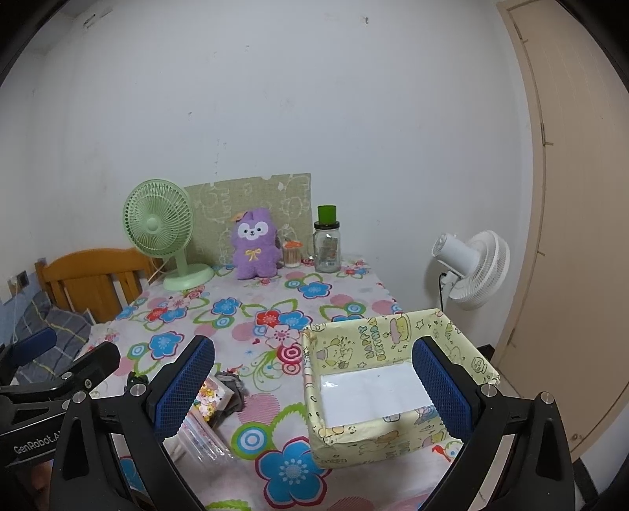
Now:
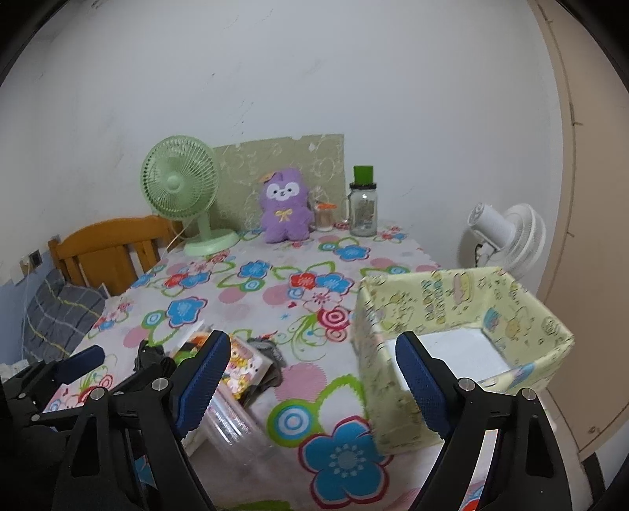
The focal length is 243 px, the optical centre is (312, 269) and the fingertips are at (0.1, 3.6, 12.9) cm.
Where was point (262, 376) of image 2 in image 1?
[226, 403]
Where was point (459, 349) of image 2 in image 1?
[398, 381]
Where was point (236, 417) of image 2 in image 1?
[205, 434]
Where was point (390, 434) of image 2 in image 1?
[317, 452]
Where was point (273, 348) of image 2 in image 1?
[236, 380]
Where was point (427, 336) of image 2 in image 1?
[369, 370]
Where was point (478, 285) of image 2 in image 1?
[416, 326]
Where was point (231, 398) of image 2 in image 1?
[201, 420]
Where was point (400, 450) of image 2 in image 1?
[334, 465]
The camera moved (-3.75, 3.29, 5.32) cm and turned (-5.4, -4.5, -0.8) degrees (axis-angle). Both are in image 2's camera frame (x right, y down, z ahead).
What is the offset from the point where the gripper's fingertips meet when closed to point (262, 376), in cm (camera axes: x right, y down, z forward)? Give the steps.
In image 1: (226, 403)
Lens distortion: too large to triangulate
Depth by eye ≈ 21.4 cm
Right of the camera ≈ -4.8 cm
Down from the camera ≈ 10.3 cm
From the fingertips = (right, down, depth) - fingertips = (-4.8, 10.3, 21.4) - (0.1, 3.6, 12.9) = (-4.9, 6.7, 8.5) cm
If I closed now, would that point be between the fingertips? no
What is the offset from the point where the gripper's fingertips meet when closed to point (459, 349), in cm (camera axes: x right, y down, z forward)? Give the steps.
In image 1: (398, 381)
Lens distortion: too large to triangulate
Depth by eye ≈ 24.5 cm
Right of the camera ≈ 17.9 cm
Down from the camera ≈ 9.8 cm
From the fingertips = (right, down, depth) - fingertips = (17.9, 9.8, 24.5) - (0.1, 3.6, 12.9) = (17.8, 6.2, 11.6) cm
If I closed now, would that point be between the fingertips? no
